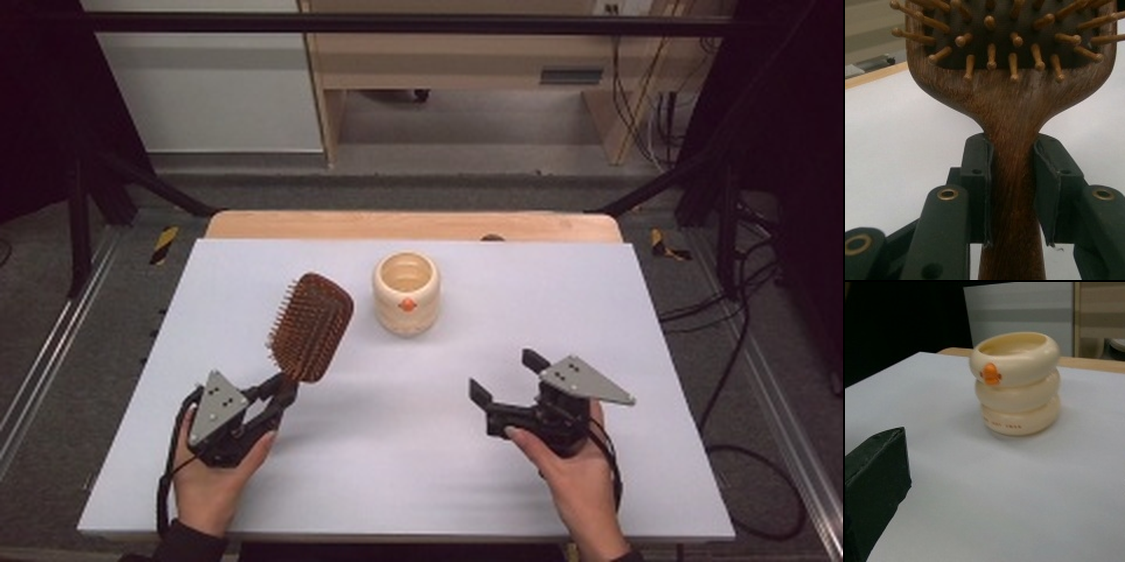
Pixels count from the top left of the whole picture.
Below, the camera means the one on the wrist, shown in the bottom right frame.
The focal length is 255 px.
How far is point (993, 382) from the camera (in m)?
0.260
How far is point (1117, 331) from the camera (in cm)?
132.5
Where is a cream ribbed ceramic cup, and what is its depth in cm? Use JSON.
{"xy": [1017, 384], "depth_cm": 26.1}
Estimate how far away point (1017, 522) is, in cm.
21.1
